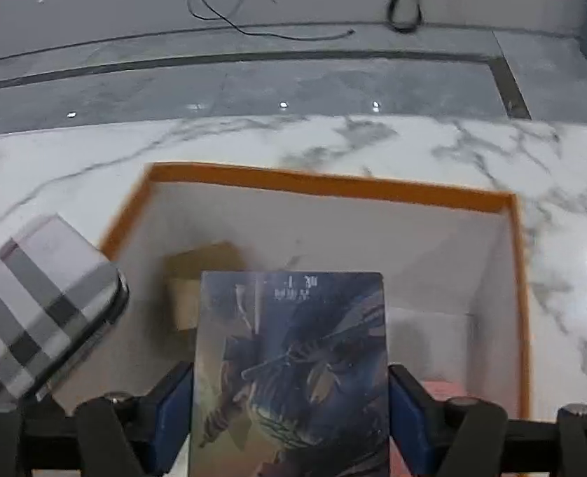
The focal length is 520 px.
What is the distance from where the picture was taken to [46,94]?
4.844 ft

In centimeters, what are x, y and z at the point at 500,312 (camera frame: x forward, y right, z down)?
(26.5, 11.1, 3.9)

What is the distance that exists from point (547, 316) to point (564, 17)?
1.485 metres

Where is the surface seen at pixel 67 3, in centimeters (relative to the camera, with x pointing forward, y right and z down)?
(155.4, -77.1, -80.9)

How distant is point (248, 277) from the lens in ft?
0.463

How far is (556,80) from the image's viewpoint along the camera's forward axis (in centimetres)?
127.2

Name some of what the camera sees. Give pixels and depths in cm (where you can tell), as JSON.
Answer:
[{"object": "cardboard carton", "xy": [185, 305]}, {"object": "orange-edged white box", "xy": [336, 184], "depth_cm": 28.5}]

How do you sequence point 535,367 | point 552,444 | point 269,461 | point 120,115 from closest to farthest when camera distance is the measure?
point 552,444 → point 269,461 → point 535,367 → point 120,115

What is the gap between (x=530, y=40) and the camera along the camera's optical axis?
1.433 m

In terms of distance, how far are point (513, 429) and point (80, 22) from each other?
1.879m

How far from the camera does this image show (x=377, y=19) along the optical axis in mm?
1523

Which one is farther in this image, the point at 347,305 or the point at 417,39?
the point at 417,39

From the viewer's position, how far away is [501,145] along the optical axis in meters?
0.454

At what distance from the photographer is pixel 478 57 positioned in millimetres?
1366

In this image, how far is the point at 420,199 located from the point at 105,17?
5.436 feet

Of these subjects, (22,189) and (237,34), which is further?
(237,34)

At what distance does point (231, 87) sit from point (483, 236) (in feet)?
3.819

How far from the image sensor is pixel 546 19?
1.425 meters
